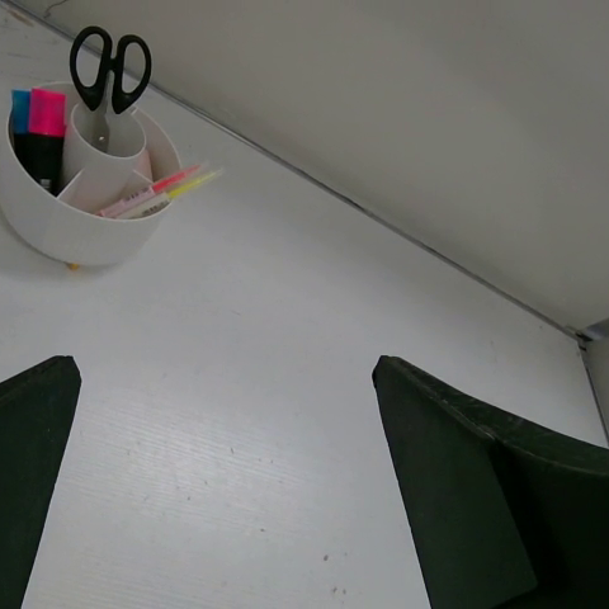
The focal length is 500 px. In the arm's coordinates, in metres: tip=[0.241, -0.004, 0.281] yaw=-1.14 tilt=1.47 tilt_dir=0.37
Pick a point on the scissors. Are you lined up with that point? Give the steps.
Scissors: at (94, 94)
Where the gripper would land if it went straight down: (46, 515)
Offset right in the image: about -0.048 m, after correcting for the viewing angle (in raw pixels, the point is right of the landing spot)
Offset up in the image: about 0.287 m
Image right, in the arm's axes = (cos(yaw), sin(yaw)) = (cos(-1.14), sin(-1.14)) = (0.418, -0.909)
Image up, in the arm's axes = (-sin(yaw), cos(yaw)) = (0.909, 0.418)
Move = offset right * image right + offset up * image up = -0.048 * (0.418, -0.909) + 0.287 * (0.909, 0.418) = (0.241, 0.164) m
New position = tip + move = (0.241, -0.004) + (0.241, 0.164) = (0.482, 0.160) m
Length of the move = sqrt(0.241^2 + 0.164^2) = 0.292 m
Lined up (within 0.02 m)? 0.292 >= 0.02, so no
